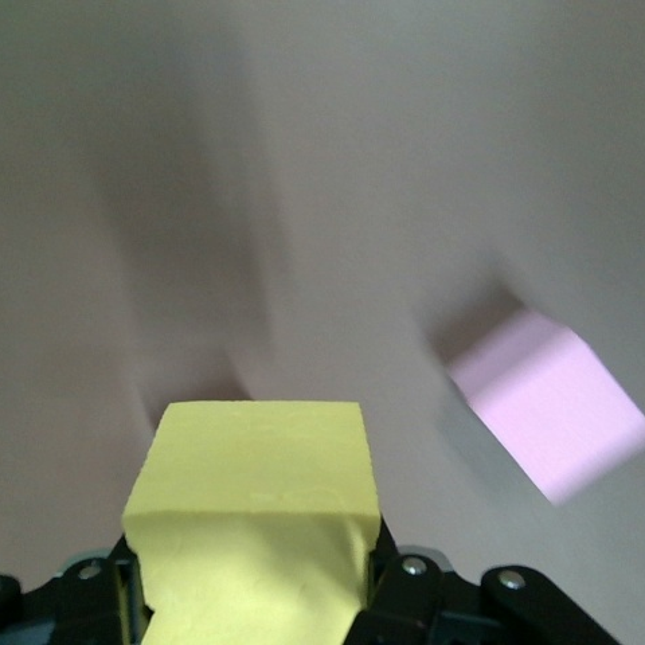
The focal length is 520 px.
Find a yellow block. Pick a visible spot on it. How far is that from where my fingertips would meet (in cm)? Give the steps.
Where the fingertips would meet: at (261, 514), depth ≈ 16.4 cm
Yellow block: at (253, 513), depth ≈ 11.6 cm
Forward = object depth - fingertip depth = 11.6 - 16.4 = -4.8 cm
Right of the fingertips ≈ 0.1 cm
Down from the fingertips ≈ -1.8 cm
Distance = √(forward² + right² + down²) = √((-4.8)² + 0.1² + (-1.8)²) = 5.1 cm
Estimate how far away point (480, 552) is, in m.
0.323
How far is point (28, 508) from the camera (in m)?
0.344
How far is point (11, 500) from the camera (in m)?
0.344
